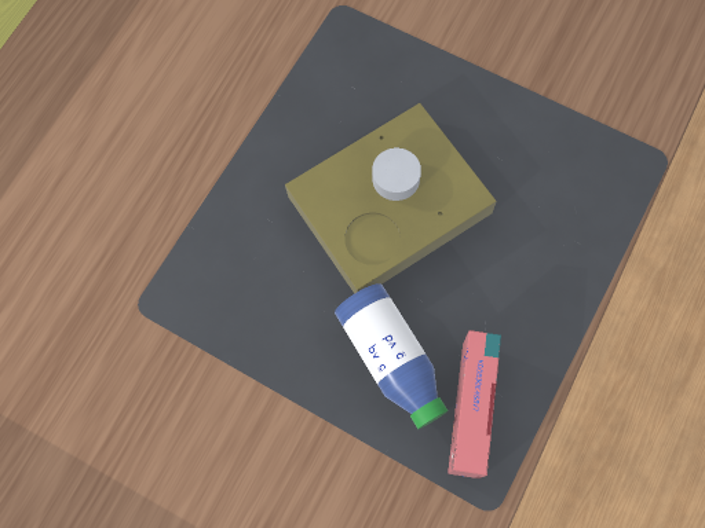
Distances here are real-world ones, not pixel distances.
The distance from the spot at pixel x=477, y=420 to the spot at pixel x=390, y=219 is 19.8 centimetres.
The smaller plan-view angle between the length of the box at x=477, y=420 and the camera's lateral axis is 81 deg.
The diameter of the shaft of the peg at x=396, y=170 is 4.4 centimetres.
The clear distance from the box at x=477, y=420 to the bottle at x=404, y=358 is 0.8 centimetres.
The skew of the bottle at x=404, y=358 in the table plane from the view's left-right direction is 60 deg.
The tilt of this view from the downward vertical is 18 deg.
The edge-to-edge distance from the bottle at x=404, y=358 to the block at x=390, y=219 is 0.7 centimetres.
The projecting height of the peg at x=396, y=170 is 1.9 centimetres.
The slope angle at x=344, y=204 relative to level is 0 deg.
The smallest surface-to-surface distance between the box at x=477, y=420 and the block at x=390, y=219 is 8.8 centimetres.
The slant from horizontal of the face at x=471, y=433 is 0 deg.
